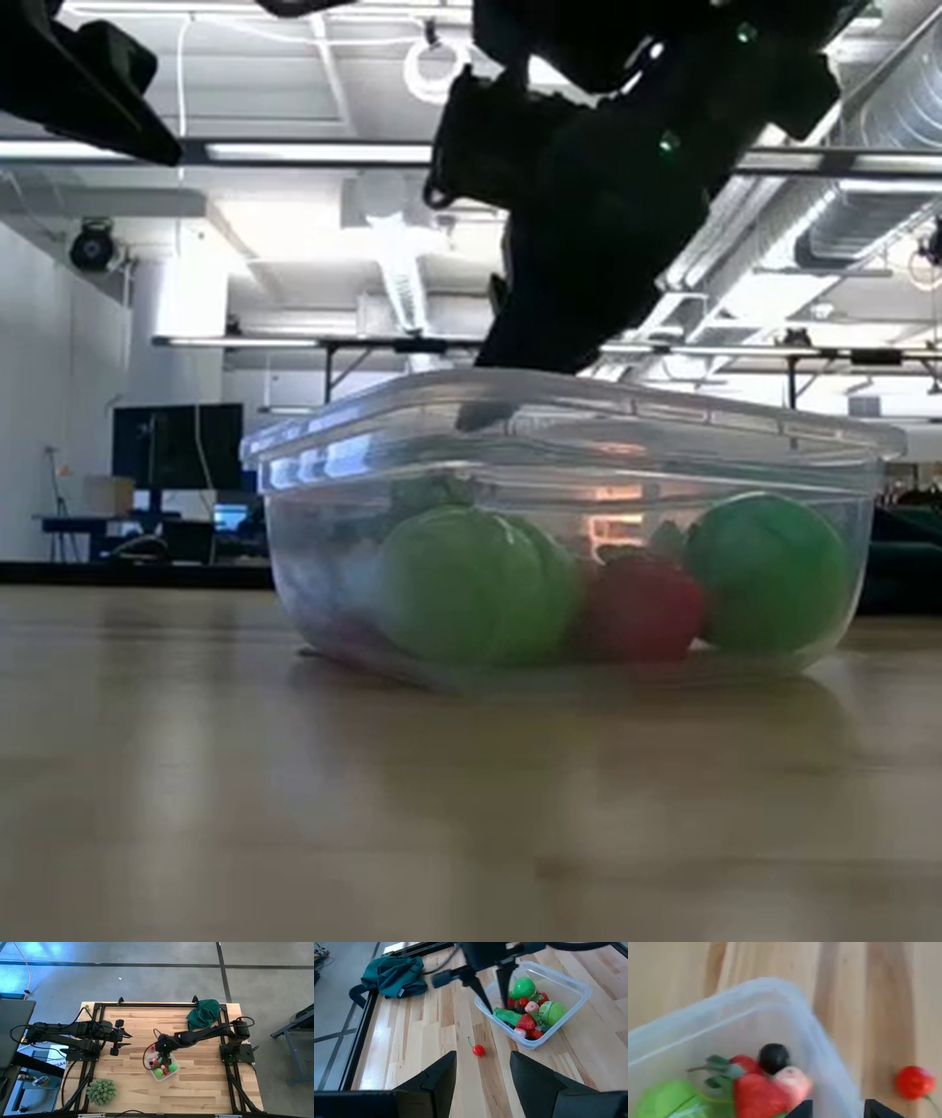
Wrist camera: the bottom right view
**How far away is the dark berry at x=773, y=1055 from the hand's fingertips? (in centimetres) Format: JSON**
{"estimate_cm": 7.7}

